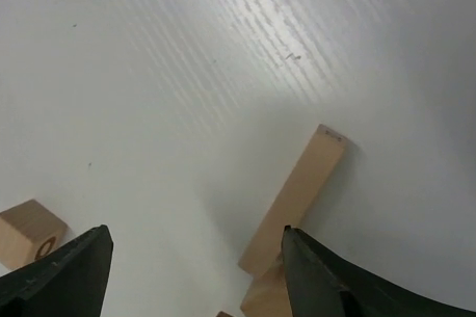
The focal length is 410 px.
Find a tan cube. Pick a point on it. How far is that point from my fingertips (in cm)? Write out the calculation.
Where the fingertips would meet: at (194, 240), depth: about 14.9 cm
Tan cube: at (27, 231), depth: about 23.9 cm
Ahead = object depth - fingertip depth = 23.9 - 14.9 = 9.0 cm
Right of the fingertips: about -10.2 cm
Down from the fingertips: about 0.6 cm
Straight-line distance = sqrt(ahead^2 + right^2 + down^2) = sqrt(9.0^2 + (-10.2)^2 + 0.6^2) = 13.6 cm
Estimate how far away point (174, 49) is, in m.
0.201
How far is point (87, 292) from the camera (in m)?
0.123
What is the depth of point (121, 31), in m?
0.207
